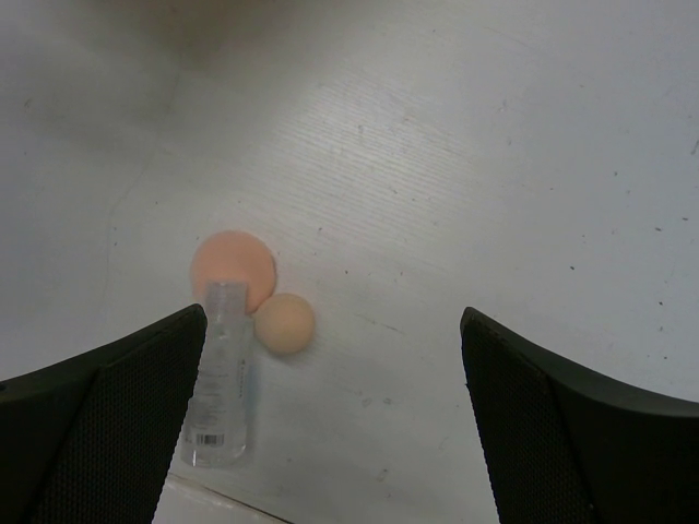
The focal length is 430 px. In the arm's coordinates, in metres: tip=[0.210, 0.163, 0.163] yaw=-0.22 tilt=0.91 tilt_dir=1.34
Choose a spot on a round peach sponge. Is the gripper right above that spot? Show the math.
Round peach sponge: pixel (283, 323)
Spot straight below the gripper: (337, 296)
Error right in the picture: about -0.031 m
Error up in the picture: about -0.015 m
Picture right, in the arm's axes = (cos(yaw), sin(yaw)) = (cos(-0.22), sin(-0.22)) = (0.976, -0.218)
Picture up, in the arm's axes = (-sin(yaw), cos(yaw)) = (0.218, 0.976)
Move = error right * picture right + error up * picture up = -0.031 * (0.976, -0.218) + (-0.015) * (0.218, 0.976) = (-0.034, -0.008) m
New position = tip + move = (0.210, 0.163) + (-0.034, -0.008) = (0.176, 0.155) m
Distance to move = sqrt((-0.034)^2 + (-0.008)^2) = 0.035 m
Lined up (within 0.02 m)? 0.035 >= 0.02, so no
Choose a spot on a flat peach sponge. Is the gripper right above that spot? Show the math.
Flat peach sponge: pixel (233, 261)
Spot straight below the gripper: (337, 296)
Error right in the picture: about -0.071 m
Error up in the picture: about 0.023 m
Picture right, in the arm's axes = (cos(yaw), sin(yaw)) = (cos(-0.22), sin(-0.22)) = (0.976, -0.218)
Picture up, in the arm's axes = (-sin(yaw), cos(yaw)) = (0.218, 0.976)
Move = error right * picture right + error up * picture up = -0.071 * (0.976, -0.218) + 0.023 * (0.218, 0.976) = (-0.064, 0.038) m
New position = tip + move = (0.210, 0.163) + (-0.064, 0.038) = (0.146, 0.201) m
Distance to move = sqrt((-0.064)^2 + 0.038^2) = 0.074 m
Lined up (within 0.02 m)? 0.074 >= 0.02, so no
